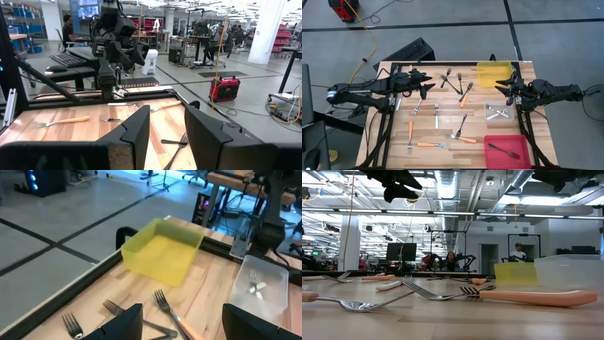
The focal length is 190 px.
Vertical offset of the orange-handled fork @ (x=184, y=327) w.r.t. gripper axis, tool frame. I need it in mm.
Roughly 186 millimeters down.
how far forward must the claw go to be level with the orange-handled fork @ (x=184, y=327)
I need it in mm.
258 millimeters more.
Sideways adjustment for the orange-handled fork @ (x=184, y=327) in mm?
Roughly 31 millimeters right for the orange-handled fork @ (x=184, y=327).
